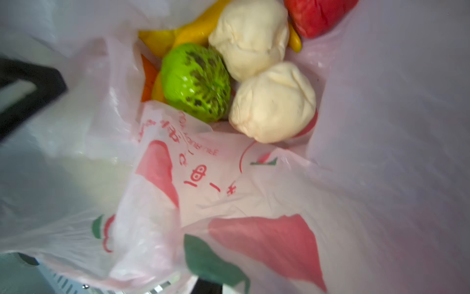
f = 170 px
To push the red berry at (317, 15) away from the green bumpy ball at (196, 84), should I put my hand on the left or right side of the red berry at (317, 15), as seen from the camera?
left
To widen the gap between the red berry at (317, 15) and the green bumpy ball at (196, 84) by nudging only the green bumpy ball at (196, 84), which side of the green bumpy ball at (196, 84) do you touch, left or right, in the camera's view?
right
